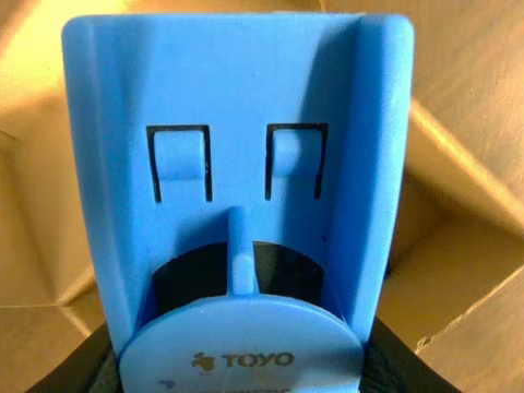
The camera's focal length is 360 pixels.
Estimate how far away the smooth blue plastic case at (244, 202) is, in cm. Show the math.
Physical span ≈ 5.4 cm
Opposite edges: (83, 204), (397, 201)
Span in pixels = √((397 − 83)² + (204 − 201)²) = 314 px
Depth = focal length × physical span ÷ span in pixels = 360 × 5.4 ÷ 314 = 6.2 cm
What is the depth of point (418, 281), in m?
0.20
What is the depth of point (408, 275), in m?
0.22
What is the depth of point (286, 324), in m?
0.07
